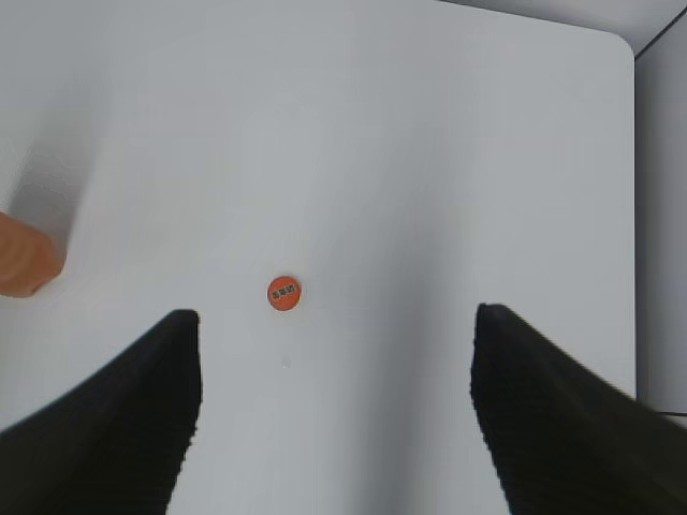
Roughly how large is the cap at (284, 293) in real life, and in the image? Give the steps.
Real size ~ 3.0 cm
Endpoints: (284, 276), (284, 310)
Size in the image = 310 - 276 = 34 px
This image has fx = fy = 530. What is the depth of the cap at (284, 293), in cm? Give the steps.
Distance = focal length * real size / size in the image = 530 * 3.0 / 34 = 46.8 cm
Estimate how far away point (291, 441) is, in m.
0.446
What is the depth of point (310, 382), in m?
0.457
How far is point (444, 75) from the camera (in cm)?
53.1
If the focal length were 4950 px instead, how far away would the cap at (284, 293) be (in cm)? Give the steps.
Distance = focal length * real size / size in the image = 4950 * 3.0 / 34 = 436.8 cm
